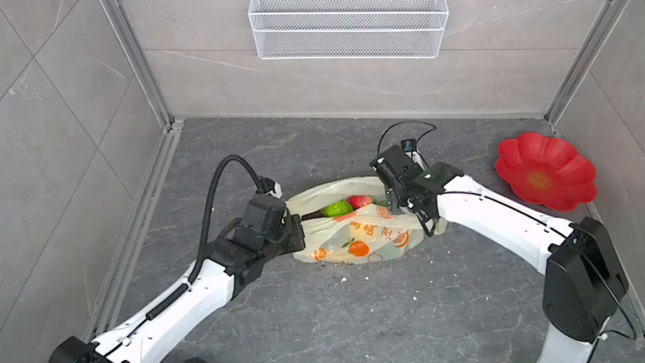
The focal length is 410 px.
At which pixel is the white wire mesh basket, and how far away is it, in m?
(309, 16), 0.987 m
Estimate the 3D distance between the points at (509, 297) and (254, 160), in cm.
72.4
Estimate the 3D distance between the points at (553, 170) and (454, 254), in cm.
40.4
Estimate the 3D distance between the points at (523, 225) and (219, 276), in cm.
41.1
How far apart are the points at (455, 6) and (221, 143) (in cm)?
72.8
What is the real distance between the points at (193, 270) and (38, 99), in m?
0.491
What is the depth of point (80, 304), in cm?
90.3
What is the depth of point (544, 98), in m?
1.235
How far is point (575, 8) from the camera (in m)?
1.000
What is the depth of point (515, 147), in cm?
112.3
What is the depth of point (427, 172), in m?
0.651
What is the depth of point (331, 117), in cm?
124.3
